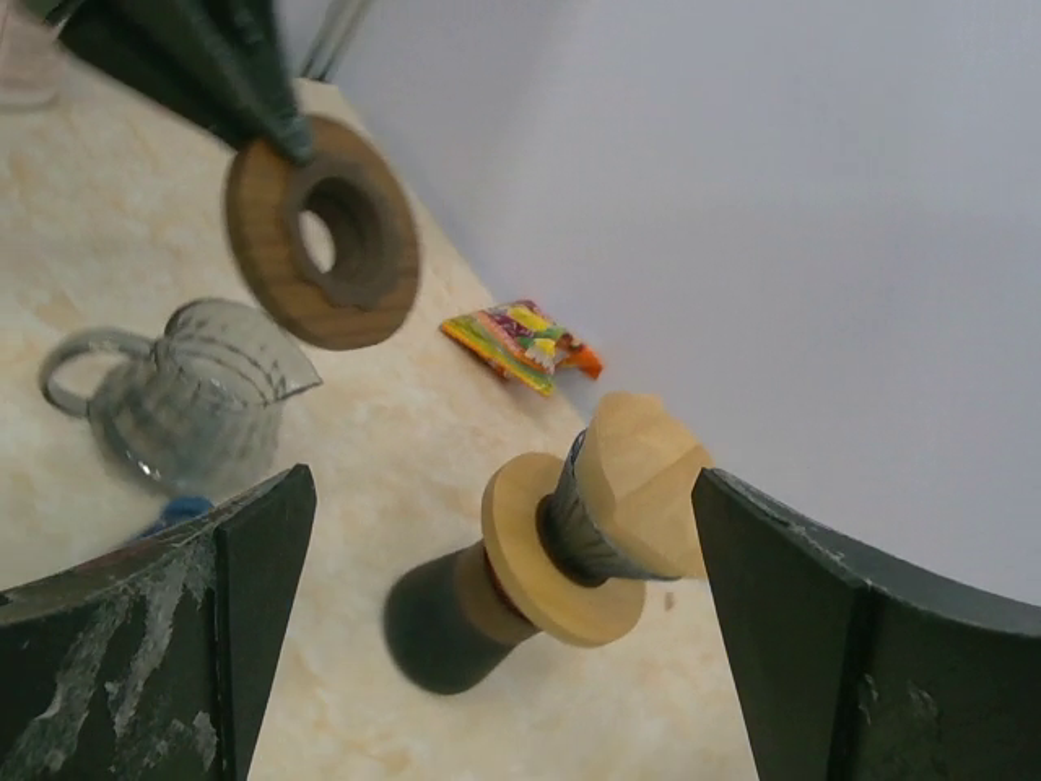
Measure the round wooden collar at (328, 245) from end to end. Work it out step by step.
Real size ≈ 8.0 cm
Endpoints: (292, 162), (372, 344)
Size in the image = √((372 - 292)² + (344 - 162)²) = 199 px
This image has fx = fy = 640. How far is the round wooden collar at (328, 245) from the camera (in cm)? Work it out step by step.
Depth = focal length · real size / size in the image = 640 · 8.0 / 199 = 25.7 cm
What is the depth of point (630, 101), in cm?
66.4
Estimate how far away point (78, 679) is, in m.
0.068
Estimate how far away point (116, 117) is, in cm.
54.4
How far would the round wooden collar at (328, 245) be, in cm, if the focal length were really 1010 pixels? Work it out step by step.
Depth = focal length · real size / size in the image = 1010 · 8.0 / 199 = 40.6 cm
